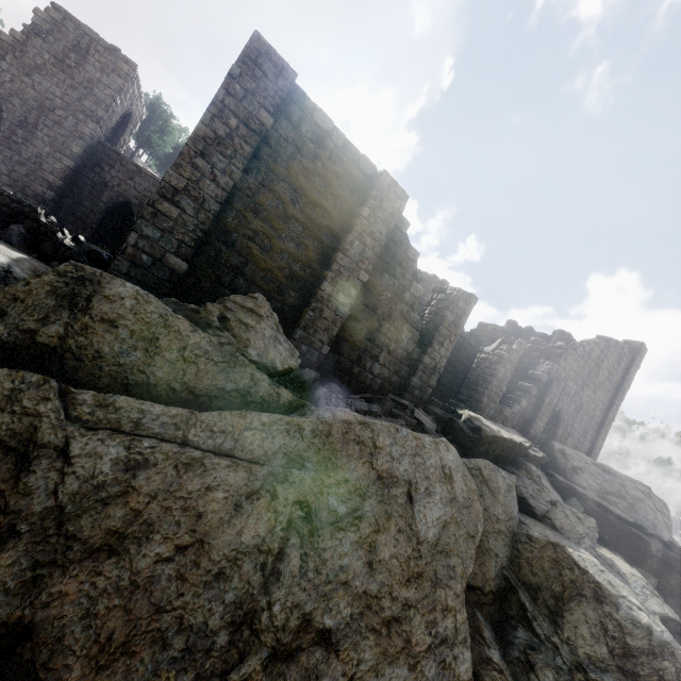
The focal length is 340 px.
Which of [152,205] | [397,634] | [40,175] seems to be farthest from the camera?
[40,175]

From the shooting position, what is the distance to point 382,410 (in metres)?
10.9

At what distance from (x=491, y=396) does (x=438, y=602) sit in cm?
1111

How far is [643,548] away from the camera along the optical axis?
44.7ft

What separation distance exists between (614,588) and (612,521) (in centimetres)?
861

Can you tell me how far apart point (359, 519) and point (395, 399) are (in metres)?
6.03

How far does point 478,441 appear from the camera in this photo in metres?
10.6

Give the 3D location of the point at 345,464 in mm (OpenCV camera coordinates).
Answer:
(93, 2405, 6605)

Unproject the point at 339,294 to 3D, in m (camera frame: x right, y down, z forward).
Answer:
(-0.02, -1.45, 10.66)

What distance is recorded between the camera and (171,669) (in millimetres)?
4367

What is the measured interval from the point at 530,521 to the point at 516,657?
3.50 m

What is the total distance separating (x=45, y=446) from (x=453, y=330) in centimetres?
1273

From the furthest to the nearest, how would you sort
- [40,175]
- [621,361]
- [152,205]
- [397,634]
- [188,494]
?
[621,361] → [40,175] → [152,205] → [397,634] → [188,494]

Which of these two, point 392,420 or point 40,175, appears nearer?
point 392,420

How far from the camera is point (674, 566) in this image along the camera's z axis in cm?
1370

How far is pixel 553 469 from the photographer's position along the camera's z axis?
1758 cm

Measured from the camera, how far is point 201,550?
494 cm

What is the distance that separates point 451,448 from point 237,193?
8.39 m

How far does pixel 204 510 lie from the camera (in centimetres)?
514

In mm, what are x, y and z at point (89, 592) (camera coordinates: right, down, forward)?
(-3079, 3092, 4184)

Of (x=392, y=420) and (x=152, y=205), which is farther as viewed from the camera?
(x=392, y=420)

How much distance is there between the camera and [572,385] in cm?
2109

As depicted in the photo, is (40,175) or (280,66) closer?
(280,66)
